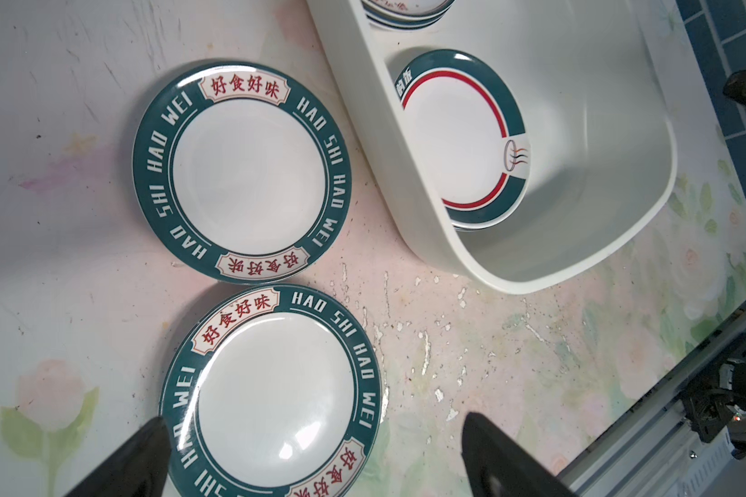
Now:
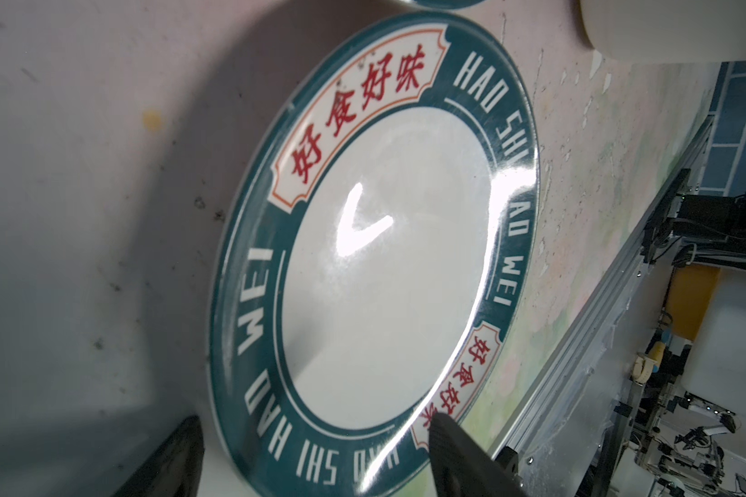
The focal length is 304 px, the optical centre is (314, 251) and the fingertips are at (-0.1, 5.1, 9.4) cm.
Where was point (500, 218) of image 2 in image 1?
[353, 366]
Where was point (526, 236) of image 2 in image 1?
[374, 379]
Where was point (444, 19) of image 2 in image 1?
[271, 285]
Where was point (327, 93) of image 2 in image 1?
[216, 315]
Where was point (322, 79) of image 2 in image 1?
[213, 312]
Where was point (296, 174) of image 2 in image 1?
[205, 341]
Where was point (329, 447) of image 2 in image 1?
[220, 482]
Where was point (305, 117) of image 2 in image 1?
[206, 324]
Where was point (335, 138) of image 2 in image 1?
[226, 328]
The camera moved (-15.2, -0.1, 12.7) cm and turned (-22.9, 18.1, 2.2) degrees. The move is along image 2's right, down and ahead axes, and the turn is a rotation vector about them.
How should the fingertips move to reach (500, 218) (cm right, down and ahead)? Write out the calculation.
Same point in image 1: (353, 366)
Lens distortion: small
With the camera's turn undone = (353, 366) rotated by (22.9, -18.1, -2.2) degrees = (257, 239)
Disparity in x = 257 - 500 = -243 px
Pixels from centre = 257 - 314 = -57 px
Depth = (focal length × move right - pixels from centre × move ahead) / disparity = (304 × (-15.2) - (-57) × 12.7) / (-243) = (-4620.8 - (-723.9)) / (-243) = -3896.9 / (-243) = 16.0 cm
Right of the camera = (x - centre x) × depth / focal length = (500 - 314) × 16.0 / 304 = 9.8 cm
Down from the camera = (y - centre y) × depth / focal length = (218 - 251) × 16.0 / 304 = -1.7 cm
From the fingertips = (right, down, depth) - fingertips = (9.8, -1.7, 16.0) - (-0.1, 5.1, 9.4) = (9.9, -6.8, 6.6) cm
Between the fingers? no
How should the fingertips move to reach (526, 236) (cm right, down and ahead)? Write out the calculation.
Same point in image 1: (374, 379)
Lens distortion: small
With the camera's turn undone = (374, 379) rotated by (22.9, -18.1, -2.2) degrees = (277, 249)
Disparity in x = 277 - 526 = -249 px
Pixels from centre = 277 - 314 = -37 px
Depth = (focal length × move right - pixels from centre × move ahead) / disparity = (304 × (-15.2) - (-37) × 12.7) / (-249) = (-4620.8 - (-469.9)) / (-249) = -4150.9 / (-249) = 16.7 cm
Right of the camera = (x - centre x) × depth / focal length = (526 - 314) × 16.7 / 304 = 11.6 cm
Down from the camera = (y - centre y) × depth / focal length = (236 - 251) × 16.7 / 304 = -0.8 cm
From the fingertips = (right, down, depth) - fingertips = (11.6, -0.8, 16.7) - (-0.1, 5.1, 9.4) = (11.7, -5.9, 7.3) cm
Between the fingers? no
